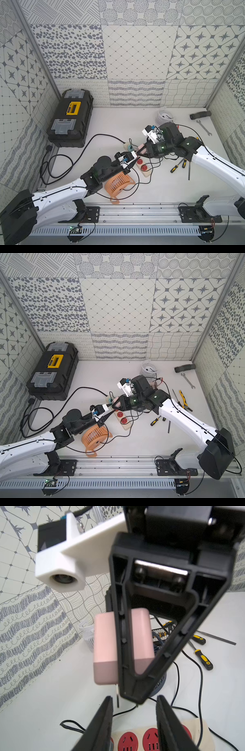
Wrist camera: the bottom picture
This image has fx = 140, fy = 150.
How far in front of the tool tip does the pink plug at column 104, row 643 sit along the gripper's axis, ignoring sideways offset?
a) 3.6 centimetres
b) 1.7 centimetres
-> b
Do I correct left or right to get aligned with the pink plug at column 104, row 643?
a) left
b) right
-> a
